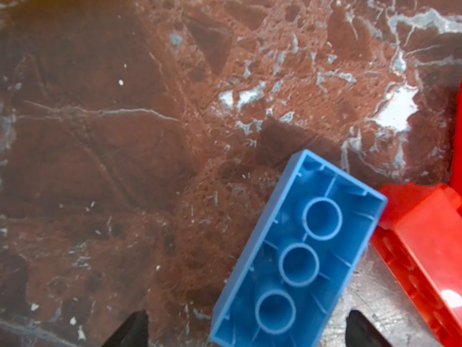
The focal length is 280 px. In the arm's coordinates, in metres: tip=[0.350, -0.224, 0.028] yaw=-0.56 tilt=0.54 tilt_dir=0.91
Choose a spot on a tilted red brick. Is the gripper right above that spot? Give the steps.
Tilted red brick: pixel (454, 288)
Going straight down, the gripper lands at: (246, 326)
Error right in the picture ≈ 0.063 m
Error up in the picture ≈ 0.015 m
Picture right, in the arm's axes = (cos(yaw), sin(yaw)) = (cos(-0.56), sin(-0.56)) = (0.847, -0.531)
Picture up, in the arm's axes = (-sin(yaw), cos(yaw)) = (0.531, 0.847)
Move = error right × picture right + error up × picture up = 0.063 × (0.847, -0.531) + 0.015 × (0.531, 0.847) = (0.061, -0.021) m
Target = tip + move = (0.350, -0.224) + (0.061, -0.021) = (0.411, -0.245) m
Length of the move = √(0.061² + (-0.021)²) = 0.065 m
Lined up (within 0.02 m)? 0.065 ≥ 0.02, so no
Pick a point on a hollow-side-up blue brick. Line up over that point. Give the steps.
Hollow-side-up blue brick: pixel (299, 266)
Going straight down, the gripper lands at: (246, 326)
Error right in the picture ≈ 0.017 m
Error up in the picture ≈ 0.019 m
Picture right, in the arm's axes = (cos(yaw), sin(yaw)) = (cos(-0.56), sin(-0.56)) = (0.847, -0.531)
Picture up, in the arm's axes = (-sin(yaw), cos(yaw)) = (0.531, 0.847)
Move = error right × picture right + error up × picture up = 0.017 × (0.847, -0.531) + 0.019 × (0.531, 0.847) = (0.024, 0.007) m
Target = tip + move = (0.350, -0.224) + (0.024, 0.007) = (0.374, -0.217) m
Length of the move = √(0.024² + 0.007²) = 0.025 m
Lined up before the move (within 0.02 m)? 0.025 ≥ 0.02, so no
